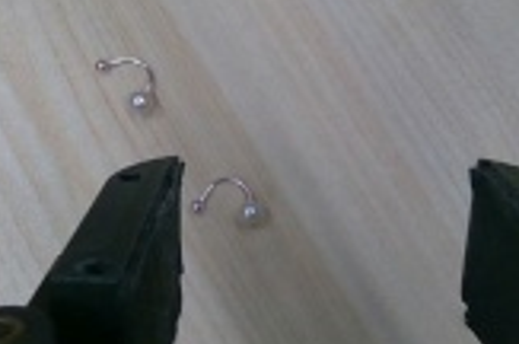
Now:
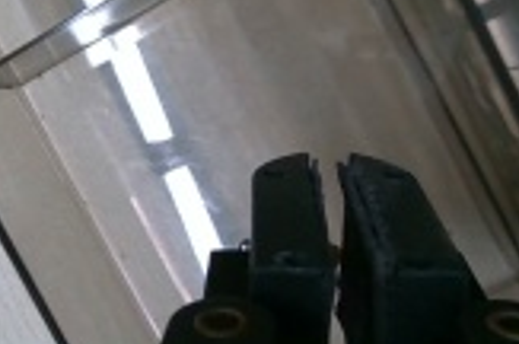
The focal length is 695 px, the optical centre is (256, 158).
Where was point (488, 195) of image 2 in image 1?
out of view
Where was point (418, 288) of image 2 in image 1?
on the gripper
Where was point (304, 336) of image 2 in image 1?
on the gripper
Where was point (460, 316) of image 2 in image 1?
on the gripper
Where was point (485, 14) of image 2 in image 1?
out of view
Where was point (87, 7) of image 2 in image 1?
out of view
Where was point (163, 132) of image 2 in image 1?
out of view
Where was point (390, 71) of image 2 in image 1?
out of view
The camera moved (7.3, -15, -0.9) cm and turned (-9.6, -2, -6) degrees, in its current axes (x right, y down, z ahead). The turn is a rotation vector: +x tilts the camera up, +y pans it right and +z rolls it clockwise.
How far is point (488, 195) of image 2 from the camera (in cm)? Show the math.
Match in image 1: out of view, so can't triangulate
Depth: about 15.5 cm
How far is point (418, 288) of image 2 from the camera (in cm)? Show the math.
Match in image 1: it moves with the camera, so can't triangulate
Depth: about 7.2 cm
